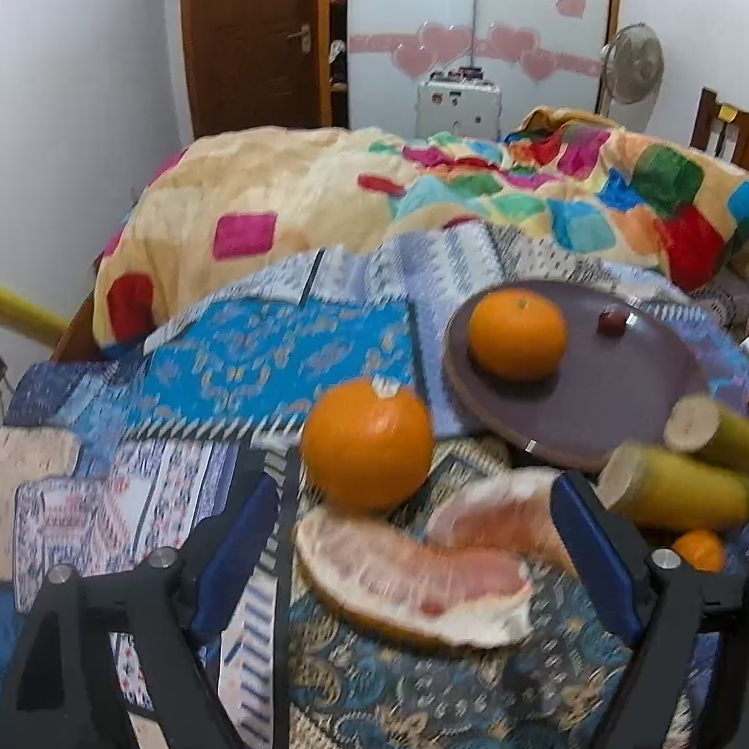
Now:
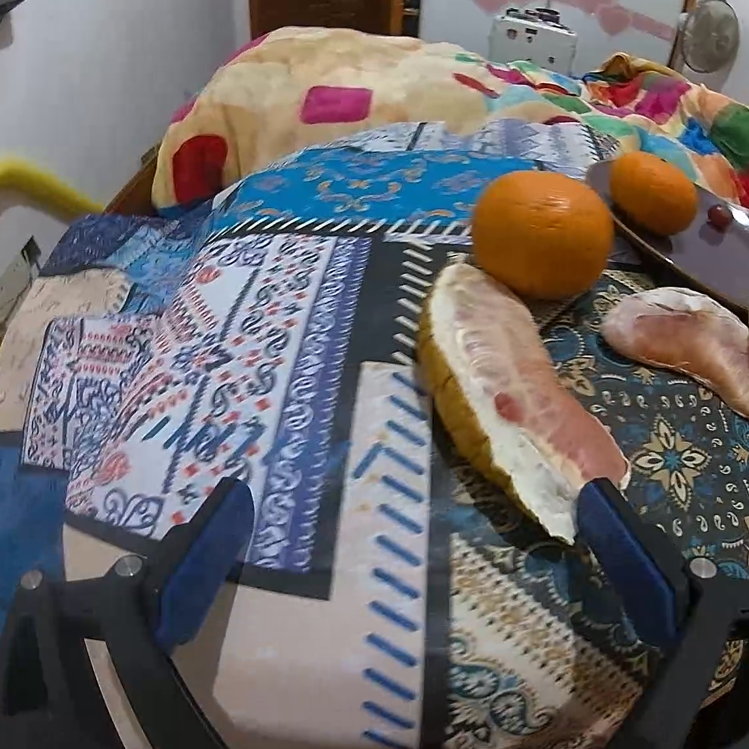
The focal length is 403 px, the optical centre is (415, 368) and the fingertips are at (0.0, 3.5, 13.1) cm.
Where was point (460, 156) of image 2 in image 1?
[330, 321]
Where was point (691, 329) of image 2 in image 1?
[519, 519]
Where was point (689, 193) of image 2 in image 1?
[552, 335]
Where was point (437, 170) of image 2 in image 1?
[304, 348]
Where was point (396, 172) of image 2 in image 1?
[268, 354]
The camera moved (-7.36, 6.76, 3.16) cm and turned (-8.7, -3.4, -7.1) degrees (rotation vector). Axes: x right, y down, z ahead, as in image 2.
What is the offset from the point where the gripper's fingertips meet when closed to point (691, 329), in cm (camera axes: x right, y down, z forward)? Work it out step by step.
Same point in image 1: (519, 519)
Lens distortion: too large to triangulate
Depth ≈ 15.2 cm
Right of the camera ≈ 12.6 cm
Down from the camera ≈ -1.8 cm
Offset = (right, down, depth) - fingertips = (12.6, -1.8, 15.2) - (0.0, 3.5, 13.1) = (12.6, -5.3, 2.1) cm
Between the fingers? no
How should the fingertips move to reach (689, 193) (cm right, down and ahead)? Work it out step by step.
Same point in image 1: (552, 335)
Lens distortion: too large to triangulate
Depth ≈ 19.3 cm
Right of the camera ≈ 17.4 cm
Down from the camera ≈ -11.1 cm
Offset = (right, down, depth) - fingertips = (17.4, -11.1, 19.3) - (0.0, 3.5, 13.1) = (17.4, -14.6, 6.2) cm
Between the fingers? no
